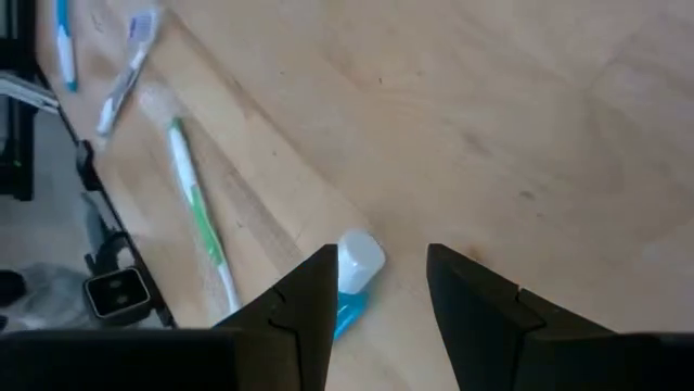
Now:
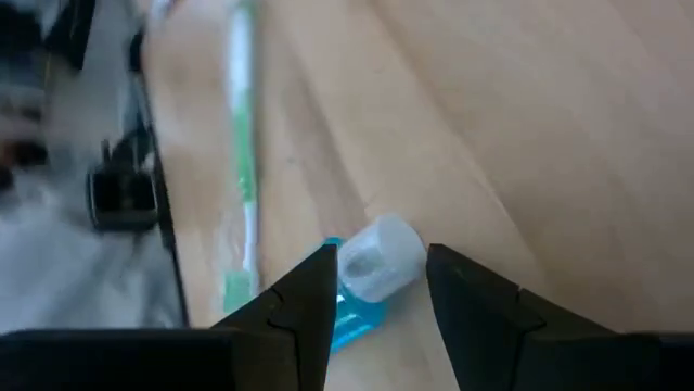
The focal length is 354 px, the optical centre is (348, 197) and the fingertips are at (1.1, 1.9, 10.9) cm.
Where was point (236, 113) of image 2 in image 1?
[193, 203]
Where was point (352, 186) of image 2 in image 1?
[285, 231]
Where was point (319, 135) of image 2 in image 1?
[254, 203]
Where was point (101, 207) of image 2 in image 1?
[102, 310]
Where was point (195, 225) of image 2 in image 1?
[184, 296]
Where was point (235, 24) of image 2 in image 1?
[172, 137]
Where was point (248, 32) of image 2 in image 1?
[183, 141]
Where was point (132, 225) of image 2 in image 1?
[131, 314]
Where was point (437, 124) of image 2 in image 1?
[319, 179]
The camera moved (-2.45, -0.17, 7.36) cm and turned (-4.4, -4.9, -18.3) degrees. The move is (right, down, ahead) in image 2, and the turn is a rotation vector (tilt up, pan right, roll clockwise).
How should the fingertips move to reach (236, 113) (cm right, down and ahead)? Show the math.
Same point in image 1: (193, 203)
Lens distortion: small
With the camera's turn undone = (193, 203) rotated by (4.4, 4.9, 18.3) degrees = (236, 133)
Parallax in y = 133 - 113 = 20 px
Pixels from centre = 133 - 197 = -64 px
Depth = (focal length * move down - pixels from centre * move ahead) / parallax = (354 * (-0.17) - (-64) * 7.36) / 20 = (-60.18 - (-471.04)) / 20 = 410.86 / 20 = 20.5 cm
Right of the camera = (x - centre x) * depth / focal length = (236 - 348) * 20.5 / 354 = -6.5 cm
Down from the camera = (y - centre y) * depth / focal length = (113 - 197) * 20.5 / 354 = -4.9 cm
Offset = (right, down, depth) - fingertips = (-6.5, -4.9, 20.5) - (1.1, 1.9, 10.9) = (-7.6, -6.8, 9.6) cm
Between the fingers? no
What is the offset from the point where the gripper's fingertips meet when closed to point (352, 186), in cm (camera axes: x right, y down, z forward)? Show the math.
Same point in image 1: (285, 231)
Lens distortion: small
With the camera's turn undone = (285, 231) rotated by (4.4, 4.9, 18.3) degrees = (312, 188)
Parallax in x = 312 - 352 = -40 px
Pixels from centre = 312 - 348 = -36 px
Depth = (focal length * move right - pixels from centre * move ahead) / parallax = (354 * (-2.45) - (-36) * 7.36) / (-40) = (-867.3 - (-264.96)) / (-40) = -602.34 / (-40) = 15.1 cm
Right of the camera = (x - centre x) * depth / focal length = (352 - 348) * 15.1 / 354 = 0.2 cm
Down from the camera = (y - centre y) * depth / focal length = (186 - 197) * 15.1 / 354 = -0.5 cm
Offset = (right, down, depth) - fingertips = (0.2, -0.5, 15.1) - (1.1, 1.9, 10.9) = (-0.9, -2.4, 4.2) cm
Between the fingers? no
